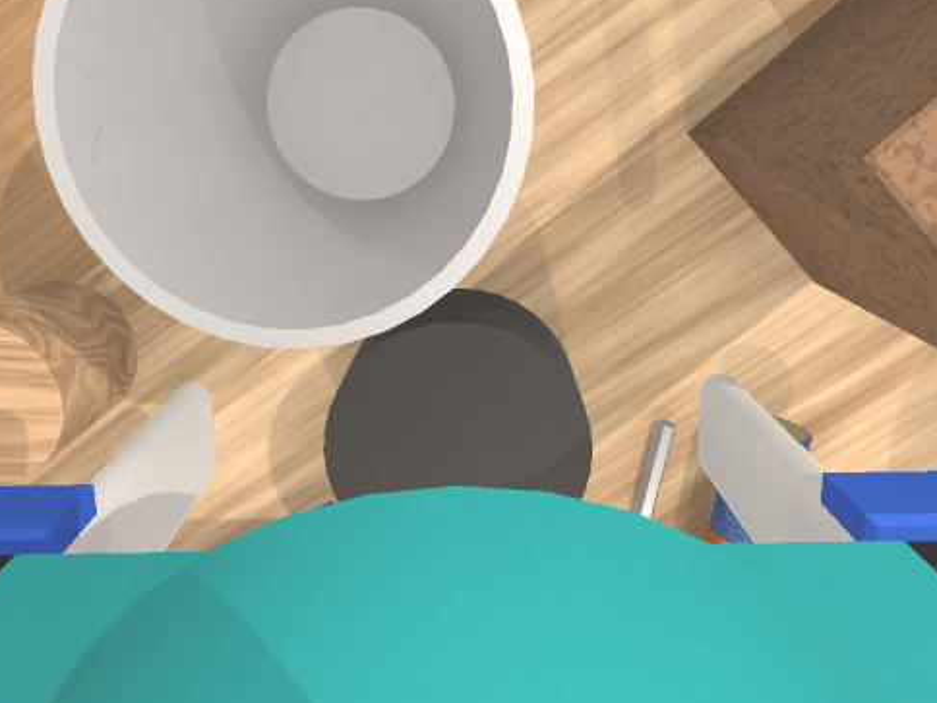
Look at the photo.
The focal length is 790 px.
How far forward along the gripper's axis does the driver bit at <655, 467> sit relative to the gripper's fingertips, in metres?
0.038 m
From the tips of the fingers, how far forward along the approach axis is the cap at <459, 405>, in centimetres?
1.3 cm
